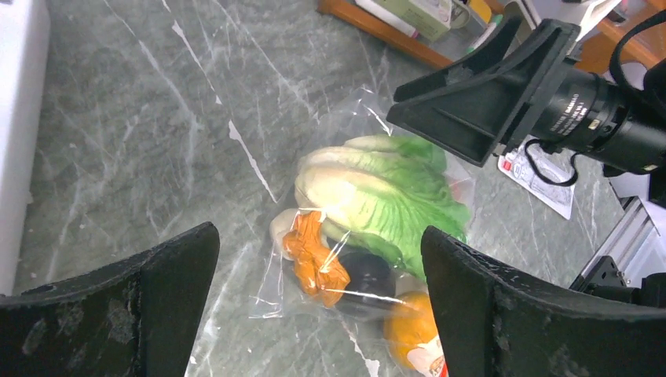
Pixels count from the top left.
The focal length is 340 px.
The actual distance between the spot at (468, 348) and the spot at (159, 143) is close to 31.1 centimetres.
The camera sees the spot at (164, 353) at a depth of 10.2 centimetres.
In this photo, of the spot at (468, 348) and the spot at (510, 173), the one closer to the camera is the spot at (468, 348).
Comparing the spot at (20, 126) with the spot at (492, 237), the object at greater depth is the spot at (492, 237).
